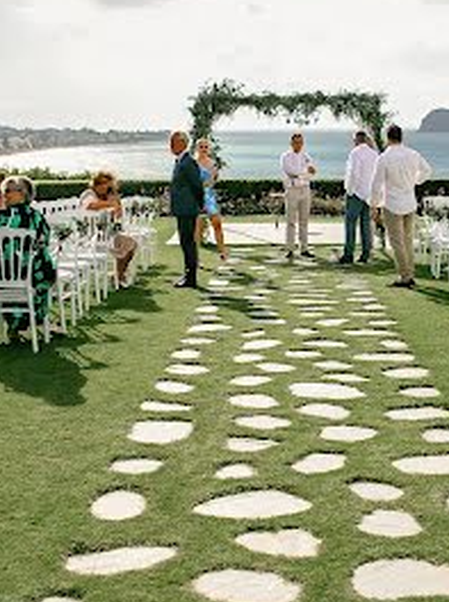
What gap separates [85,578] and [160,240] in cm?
1553

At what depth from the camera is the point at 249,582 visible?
11.9 ft

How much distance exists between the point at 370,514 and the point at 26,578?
1.38 metres

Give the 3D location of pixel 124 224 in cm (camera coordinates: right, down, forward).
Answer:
(-138, -106, 1448)

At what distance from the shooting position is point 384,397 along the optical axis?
6346 mm

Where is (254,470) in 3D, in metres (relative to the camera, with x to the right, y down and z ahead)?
(0.14, 0.77, 4.86)

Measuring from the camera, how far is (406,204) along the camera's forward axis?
11616mm

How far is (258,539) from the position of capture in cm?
402

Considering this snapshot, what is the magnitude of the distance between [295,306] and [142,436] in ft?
16.3

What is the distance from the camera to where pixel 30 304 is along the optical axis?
8339 mm

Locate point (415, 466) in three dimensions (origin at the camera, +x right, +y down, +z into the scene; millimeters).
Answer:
(898, 771, 4909)

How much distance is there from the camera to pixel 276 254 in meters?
16.1

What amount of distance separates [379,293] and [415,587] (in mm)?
8058

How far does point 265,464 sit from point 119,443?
88 centimetres

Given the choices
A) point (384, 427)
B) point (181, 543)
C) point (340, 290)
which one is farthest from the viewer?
point (340, 290)

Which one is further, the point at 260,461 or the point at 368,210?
the point at 368,210

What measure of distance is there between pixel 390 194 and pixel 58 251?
12.6ft

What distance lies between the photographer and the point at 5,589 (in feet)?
12.0

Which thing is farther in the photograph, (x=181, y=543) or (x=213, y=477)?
(x=213, y=477)

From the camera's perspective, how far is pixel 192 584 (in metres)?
3.61

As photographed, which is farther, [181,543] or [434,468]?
[434,468]

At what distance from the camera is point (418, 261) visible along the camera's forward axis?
15.5 meters

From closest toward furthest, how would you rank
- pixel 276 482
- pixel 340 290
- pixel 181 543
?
pixel 181 543, pixel 276 482, pixel 340 290
